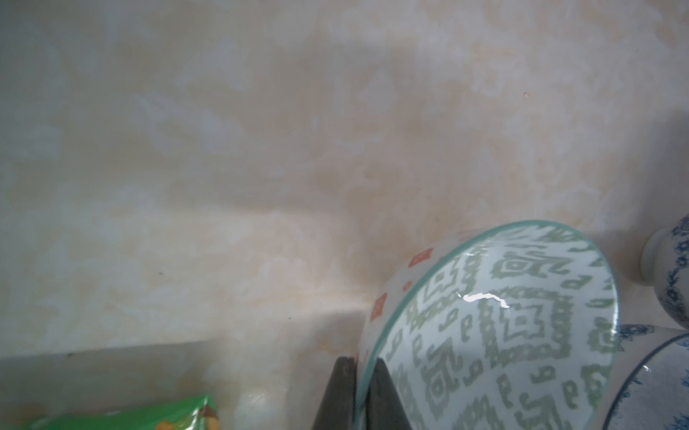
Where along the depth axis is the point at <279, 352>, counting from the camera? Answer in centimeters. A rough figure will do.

Depth: 15cm.

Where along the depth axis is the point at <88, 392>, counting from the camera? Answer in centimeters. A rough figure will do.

Depth: 13cm.

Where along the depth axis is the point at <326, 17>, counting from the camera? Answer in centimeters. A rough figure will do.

Depth: 13cm.

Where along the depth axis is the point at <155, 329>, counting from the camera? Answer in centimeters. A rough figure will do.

Depth: 13cm.

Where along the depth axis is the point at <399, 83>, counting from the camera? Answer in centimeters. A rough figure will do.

Depth: 14cm.

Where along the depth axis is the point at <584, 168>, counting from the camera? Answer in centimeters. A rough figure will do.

Depth: 18cm.

